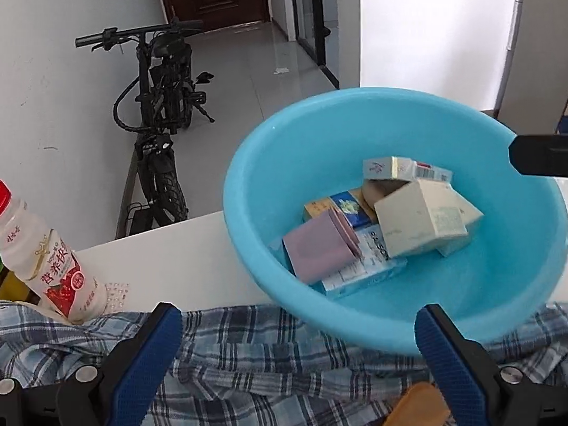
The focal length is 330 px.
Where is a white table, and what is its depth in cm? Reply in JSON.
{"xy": [173, 251], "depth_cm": 37.0}
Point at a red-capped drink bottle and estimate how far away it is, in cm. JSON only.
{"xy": [36, 251], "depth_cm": 22.2}
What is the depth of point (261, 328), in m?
0.296
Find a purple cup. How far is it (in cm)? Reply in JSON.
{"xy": [321, 249], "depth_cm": 29.3}
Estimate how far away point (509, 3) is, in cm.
116.9
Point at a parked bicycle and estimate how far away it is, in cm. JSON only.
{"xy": [157, 114], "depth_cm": 120.4}
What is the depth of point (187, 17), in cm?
313.5
